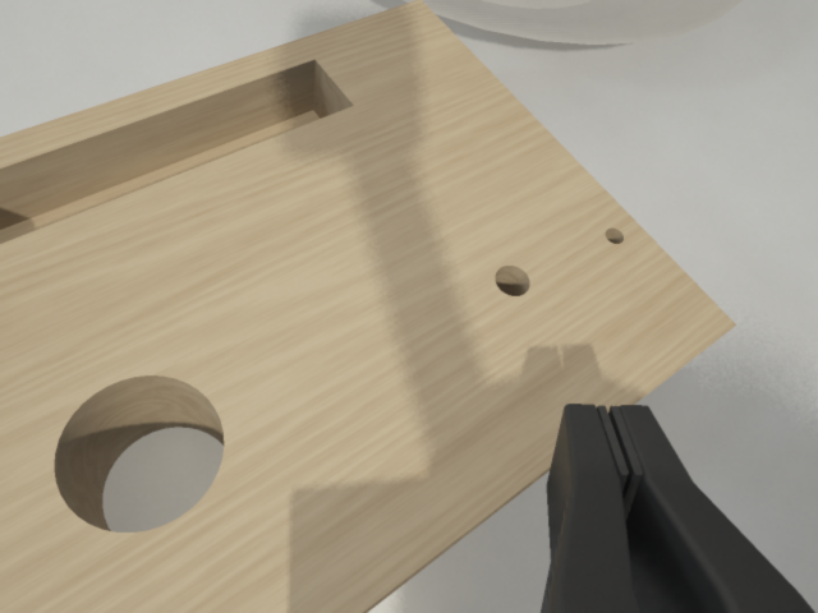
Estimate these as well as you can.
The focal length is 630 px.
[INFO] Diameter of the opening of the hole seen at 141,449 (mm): 28 millimetres
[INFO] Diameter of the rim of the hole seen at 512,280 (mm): 8 millimetres
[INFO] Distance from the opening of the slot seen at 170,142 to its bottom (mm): 17 millimetres
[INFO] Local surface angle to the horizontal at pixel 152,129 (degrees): 90 degrees
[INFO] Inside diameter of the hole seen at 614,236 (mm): 5 millimetres
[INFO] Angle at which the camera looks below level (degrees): 60 degrees
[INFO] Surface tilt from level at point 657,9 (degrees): 29 degrees
